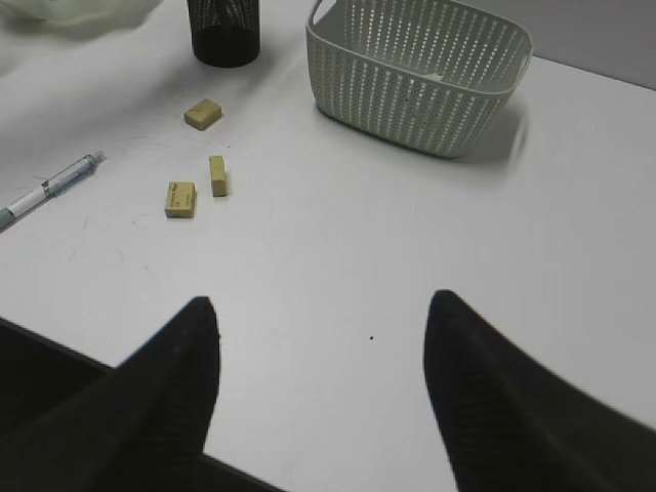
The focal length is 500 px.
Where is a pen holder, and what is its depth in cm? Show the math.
Pixel: (223, 31)
Edge pixels: (191, 34), (259, 34)
Apparent size = 259 − 191 = 68 px
Physical size ≈ 7.4 cm
Depth = focal length × physical size / apparent size = 500 × 7.4 / 68 = 54.4 cm
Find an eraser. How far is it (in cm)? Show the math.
Pixel: (203, 114)
Edge pixels: (190, 124), (218, 103)
Apparent size = √((218 − 190)² + (124 − 103)²) = 35 px
Physical size ≈ 3.5 cm
Depth = focal length × physical size / apparent size = 500 × 3.5 / 35 = 50.0 cm
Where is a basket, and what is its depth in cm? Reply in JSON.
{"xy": [420, 62], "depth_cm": 57.9}
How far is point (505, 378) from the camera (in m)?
0.082
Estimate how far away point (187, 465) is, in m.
0.096
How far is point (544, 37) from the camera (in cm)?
62.7
